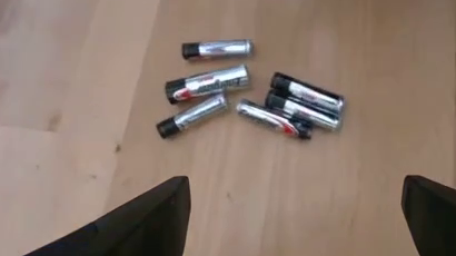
### From the wrist camera, does the silver battery at 220,49 show up left or right of the gripper?
Left.

### From the fingertips, how far forward (along the gripper axis) is the silver battery at 220,49? Measure in centimetres.
Roughly 12.3 centimetres.

### Straight-line distance, gripper fingertips to the slim battery at 295,128? Measure in centimetres.
Roughly 8.9 centimetres.

